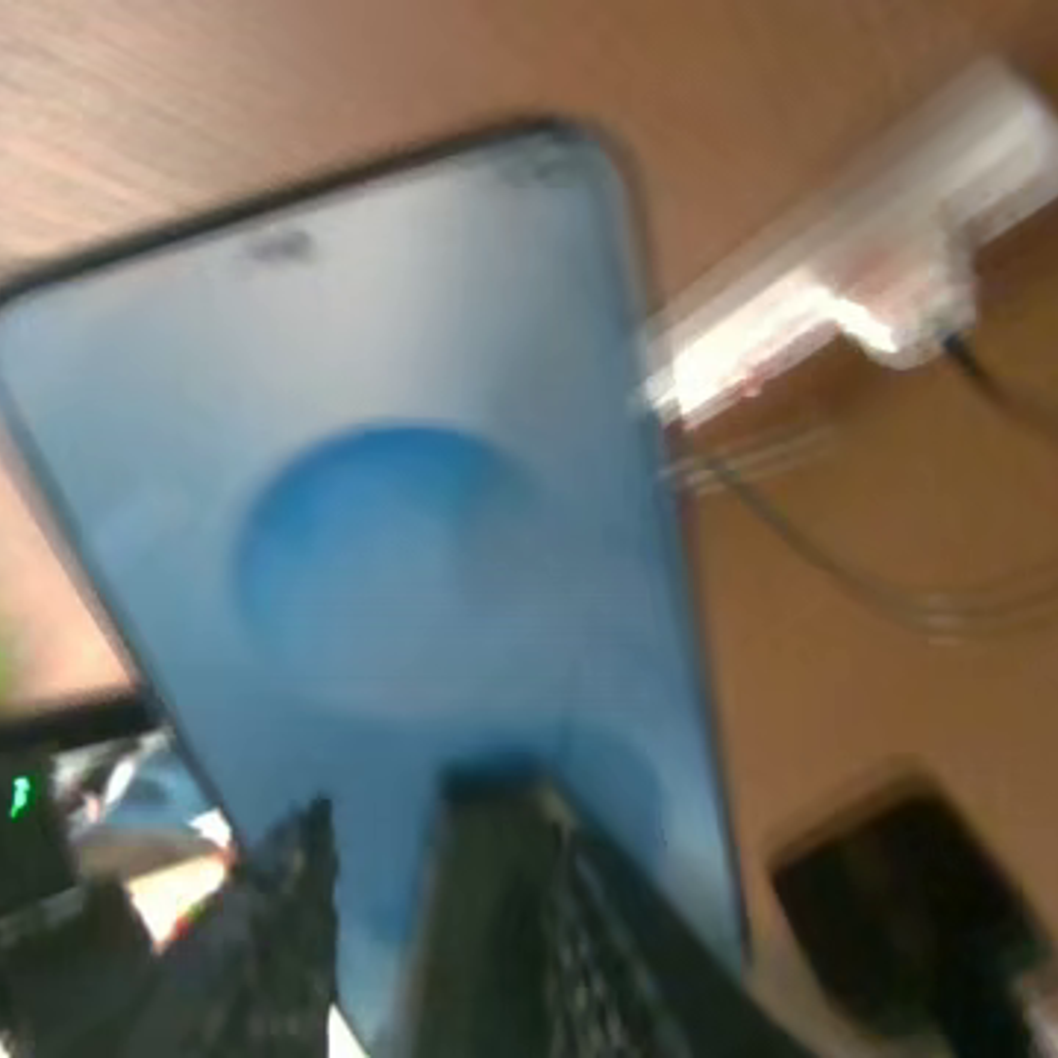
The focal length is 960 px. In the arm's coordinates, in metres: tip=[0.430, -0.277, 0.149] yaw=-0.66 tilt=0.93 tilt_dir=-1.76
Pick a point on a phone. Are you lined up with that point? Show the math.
Phone: at (304, 606)
Spot straight below the gripper: (360, 704)
Offset right in the image ≈ -0.001 m
Offset up in the image ≈ 0.004 m
Image right, in the arm's axes = (cos(yaw), sin(yaw)) = (cos(-0.66), sin(-0.66)) = (0.790, -0.613)
Image up, in the arm's axes = (-sin(yaw), cos(yaw)) = (0.613, 0.790)
Move = offset right × image right + offset up × image up = -0.001 × (0.790, -0.613) + 0.004 × (0.613, 0.790) = (0.002, 0.004) m
Goal = tip + move = (0.430, -0.277) + (0.002, 0.004) = (0.432, -0.273) m
Distance to move = √(0.002² + 0.004²) = 0.004 m
Lined up (within 0.02 m)? 0.004 < 0.02, so yes
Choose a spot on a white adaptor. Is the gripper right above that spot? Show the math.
White adaptor: at (853, 268)
Spot straight below the gripper: (360, 704)
Offset right in the image ≈ 0.262 m
Offset up in the image ≈ -0.241 m (measured in the arm's xy plane; from this camera angle, the point appears above the landing spot)
Image right, in the arm's axes = (cos(yaw), sin(yaw)) = (cos(-0.66), sin(-0.66)) = (0.790, -0.613)
Image up, in the arm's axes = (-sin(yaw), cos(yaw)) = (0.613, 0.790)
Move = offset right × image right + offset up × image up = 0.262 × (0.790, -0.613) + (-0.241) × (0.613, 0.790) = (0.059, -0.351) m
Goal = tip + move = (0.430, -0.277) + (0.059, -0.351) = (0.489, -0.628) m
Distance to move = √(0.059² + (-0.351)²) = 0.356 m
Lined up (within 0.02 m)? 0.356 ≥ 0.02, so no
